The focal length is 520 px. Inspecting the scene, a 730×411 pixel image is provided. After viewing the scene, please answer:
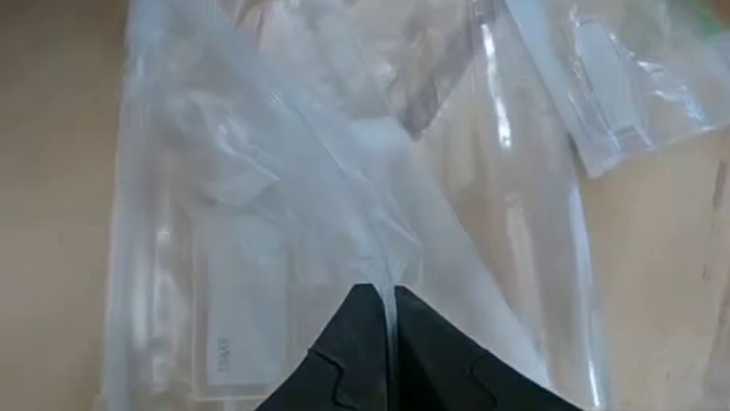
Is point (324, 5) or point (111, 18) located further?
point (324, 5)

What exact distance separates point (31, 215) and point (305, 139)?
2.94 inches

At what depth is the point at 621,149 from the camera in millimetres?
213

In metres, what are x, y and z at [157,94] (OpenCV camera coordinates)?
(-0.059, -0.032, 0.146)

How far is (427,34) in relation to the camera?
0.191 meters

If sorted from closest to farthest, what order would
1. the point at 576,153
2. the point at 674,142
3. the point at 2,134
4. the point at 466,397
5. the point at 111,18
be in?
the point at 466,397 → the point at 2,134 → the point at 111,18 → the point at 576,153 → the point at 674,142

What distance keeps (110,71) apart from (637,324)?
7.75 inches

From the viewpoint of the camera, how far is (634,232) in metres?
0.208

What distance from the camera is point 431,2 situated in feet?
0.641

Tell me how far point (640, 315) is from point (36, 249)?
0.654 ft

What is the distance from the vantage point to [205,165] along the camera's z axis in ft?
0.472

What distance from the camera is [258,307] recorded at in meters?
0.139

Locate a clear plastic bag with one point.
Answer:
(303, 165)

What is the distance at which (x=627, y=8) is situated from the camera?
0.231 meters

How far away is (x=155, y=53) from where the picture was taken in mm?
149

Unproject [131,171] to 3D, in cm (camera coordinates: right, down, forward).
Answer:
(-6.3, -0.9, 13.7)

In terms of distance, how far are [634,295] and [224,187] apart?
0.155 m

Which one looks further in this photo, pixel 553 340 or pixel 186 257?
pixel 553 340
